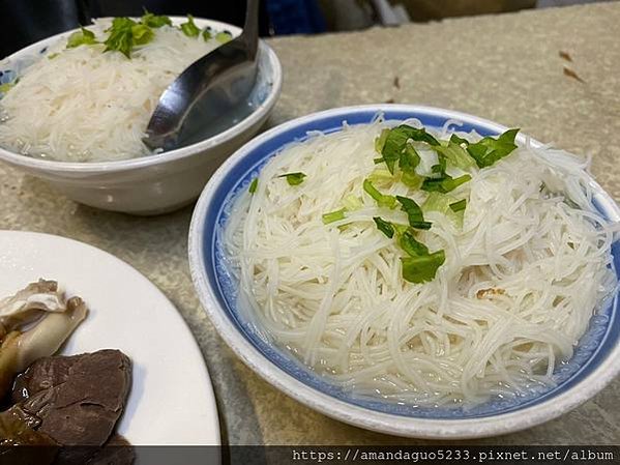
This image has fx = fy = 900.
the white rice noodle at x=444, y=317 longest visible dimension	13.4cm.
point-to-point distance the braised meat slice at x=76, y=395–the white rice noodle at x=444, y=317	12.9cm.
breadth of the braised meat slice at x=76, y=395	3.9cm.
